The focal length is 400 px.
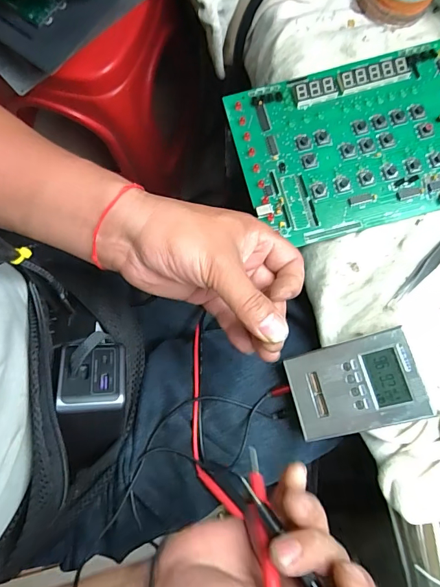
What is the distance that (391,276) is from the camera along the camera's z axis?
0.344m

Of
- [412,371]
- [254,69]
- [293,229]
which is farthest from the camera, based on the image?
[254,69]

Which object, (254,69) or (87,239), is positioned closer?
(87,239)

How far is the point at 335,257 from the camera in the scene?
35.3 centimetres

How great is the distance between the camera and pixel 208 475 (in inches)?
14.68

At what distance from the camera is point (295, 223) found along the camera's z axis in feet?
1.152

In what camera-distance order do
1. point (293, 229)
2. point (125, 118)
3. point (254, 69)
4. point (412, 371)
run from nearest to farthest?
point (412, 371)
point (293, 229)
point (254, 69)
point (125, 118)

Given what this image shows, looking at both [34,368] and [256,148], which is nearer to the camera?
[34,368]

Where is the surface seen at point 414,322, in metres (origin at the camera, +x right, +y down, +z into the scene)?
(0.163, 0.023, 0.339)

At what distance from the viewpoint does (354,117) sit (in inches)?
14.09

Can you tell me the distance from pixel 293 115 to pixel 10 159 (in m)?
0.244

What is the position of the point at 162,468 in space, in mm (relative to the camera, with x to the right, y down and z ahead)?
(-51, 155, 383)

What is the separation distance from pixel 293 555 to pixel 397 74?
1.263 feet

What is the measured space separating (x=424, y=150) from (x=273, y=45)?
0.180 m

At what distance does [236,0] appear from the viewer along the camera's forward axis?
39.5cm

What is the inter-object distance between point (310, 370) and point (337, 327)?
45 mm

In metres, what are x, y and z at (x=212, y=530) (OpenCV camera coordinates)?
(-0.004, 0.151, 0.277)

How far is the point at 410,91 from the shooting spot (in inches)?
14.05

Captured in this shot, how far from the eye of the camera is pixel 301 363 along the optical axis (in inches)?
13.78

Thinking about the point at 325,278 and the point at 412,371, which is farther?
the point at 325,278

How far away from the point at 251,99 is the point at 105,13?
31.8 cm

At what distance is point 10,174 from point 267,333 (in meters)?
0.198

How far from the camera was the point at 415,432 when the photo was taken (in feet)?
1.057
